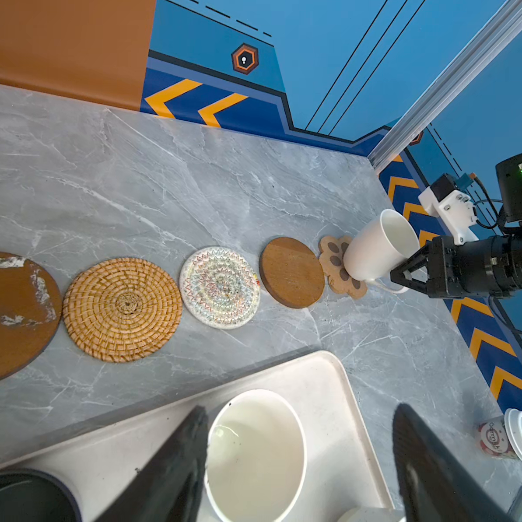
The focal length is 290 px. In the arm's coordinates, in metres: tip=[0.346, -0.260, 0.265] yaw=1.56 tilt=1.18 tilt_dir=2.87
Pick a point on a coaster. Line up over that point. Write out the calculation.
Coaster: pixel (218, 280)
Spot straight below the gripper: (150, 467)
Error right in the image ≈ 0.027 m
Error up in the image ≈ 0.185 m
Image right, in the arm's axes = (cos(yaw), sin(yaw)) = (cos(1.56), sin(1.56)) = (0.011, 1.000)
Image up, in the arm's axes = (-sin(yaw), cos(yaw)) = (-1.000, 0.011)
Move = error right · image right + error up · image up = 0.027 · (0.011, 1.000) + 0.185 · (-1.000, 0.011) = (-0.185, 0.029) m
New position = tip + move = (0.346, -0.260) + (-0.185, 0.029) = (0.161, -0.231) m
Distance to move = √((-0.185)² + 0.029²) = 0.187 m
Lined up before moving (within 0.02 m)? 0.187 ≥ 0.02, so no
